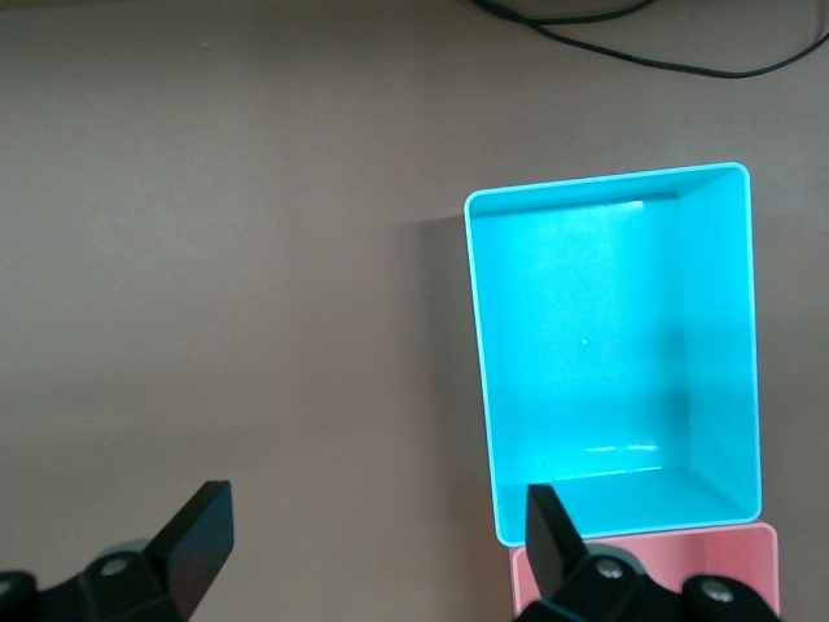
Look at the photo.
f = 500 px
Q: What lateral offset do the fingertips have to make up to be aligned with the blue bin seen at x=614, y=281? A rough figure will do.
A: 222mm right
Q: What depth would a depth sensor at the camera report for the blue bin? A rough figure will do.
A: about 527mm
